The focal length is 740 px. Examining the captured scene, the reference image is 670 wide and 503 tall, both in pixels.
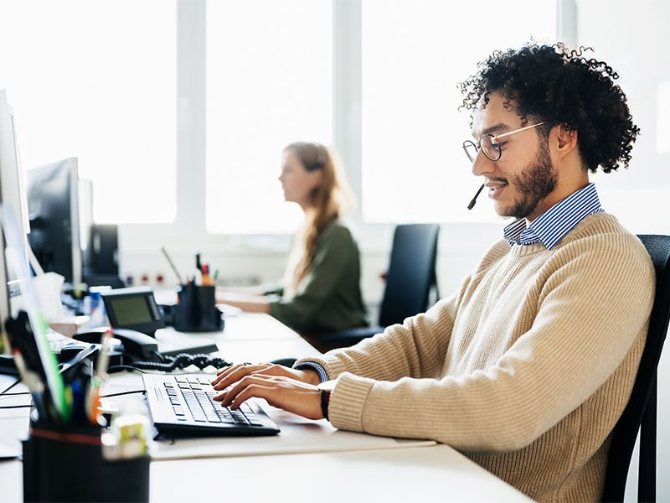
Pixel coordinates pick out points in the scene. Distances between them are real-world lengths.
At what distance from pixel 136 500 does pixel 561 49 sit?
1081mm

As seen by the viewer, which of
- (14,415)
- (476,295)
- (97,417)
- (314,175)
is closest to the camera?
(97,417)

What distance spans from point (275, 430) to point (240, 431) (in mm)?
45

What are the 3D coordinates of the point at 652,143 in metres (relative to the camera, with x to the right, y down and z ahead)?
(0.94, -0.32, 2.17)

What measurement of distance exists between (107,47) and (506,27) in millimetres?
2089

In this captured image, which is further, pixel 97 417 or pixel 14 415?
pixel 14 415

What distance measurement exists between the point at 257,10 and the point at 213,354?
2691 millimetres

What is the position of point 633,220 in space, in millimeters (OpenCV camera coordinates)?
(828, -87, 2038)

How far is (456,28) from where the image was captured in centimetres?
396

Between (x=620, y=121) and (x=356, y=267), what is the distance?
5.72ft

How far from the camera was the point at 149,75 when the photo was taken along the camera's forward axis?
3.85 meters

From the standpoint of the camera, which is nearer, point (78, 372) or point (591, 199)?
point (78, 372)

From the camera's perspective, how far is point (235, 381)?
116cm

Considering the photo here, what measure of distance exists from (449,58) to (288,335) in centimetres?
244

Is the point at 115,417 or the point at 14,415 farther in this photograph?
the point at 14,415

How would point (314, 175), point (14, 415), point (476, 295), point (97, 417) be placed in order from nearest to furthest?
point (97, 417)
point (14, 415)
point (476, 295)
point (314, 175)

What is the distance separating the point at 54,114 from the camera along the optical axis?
373 cm

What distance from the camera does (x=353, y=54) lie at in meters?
3.96

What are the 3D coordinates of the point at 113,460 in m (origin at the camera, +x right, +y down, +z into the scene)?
(-0.19, 0.18, 0.65)

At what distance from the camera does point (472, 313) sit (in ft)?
4.44

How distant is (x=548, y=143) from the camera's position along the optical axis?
4.23ft

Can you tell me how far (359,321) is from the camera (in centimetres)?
299

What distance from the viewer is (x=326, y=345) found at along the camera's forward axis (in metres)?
2.63
